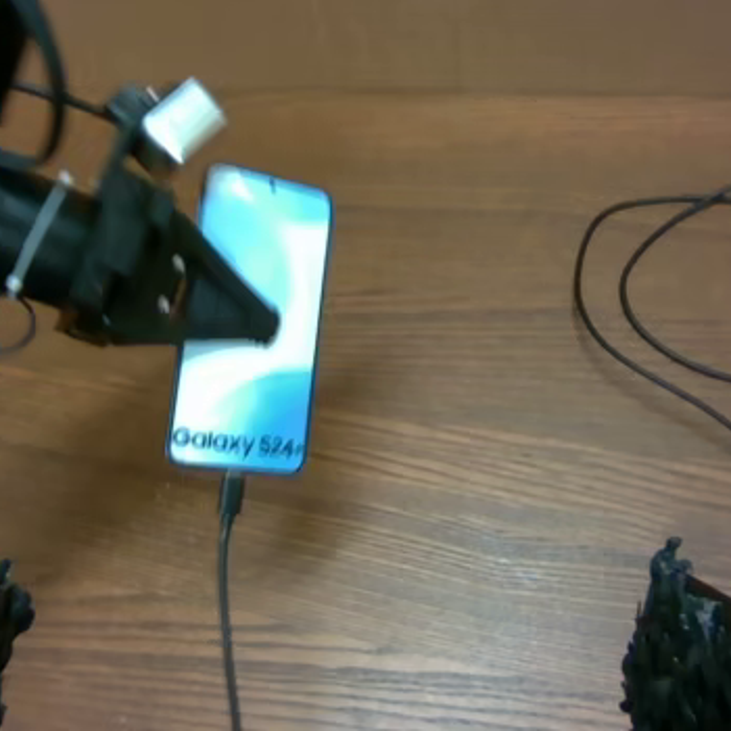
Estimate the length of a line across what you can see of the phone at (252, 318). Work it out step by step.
Actual size ≈ 15.5 cm
Edges: (234, 469), (271, 175)
Size in pixels = √((271 − 234)² + (469 − 175)²) = 296 px
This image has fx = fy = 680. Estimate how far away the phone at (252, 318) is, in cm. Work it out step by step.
Distance from the camera = focal length × actual size ÷ size in pixels = 680 × 15.5 ÷ 296 = 35.6 cm
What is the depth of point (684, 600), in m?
0.083
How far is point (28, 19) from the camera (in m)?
0.278
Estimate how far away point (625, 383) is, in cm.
50.6
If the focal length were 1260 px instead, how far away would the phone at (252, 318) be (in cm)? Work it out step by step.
Distance from the camera = focal length × actual size ÷ size in pixels = 1260 × 15.5 ÷ 296 = 66.0 cm
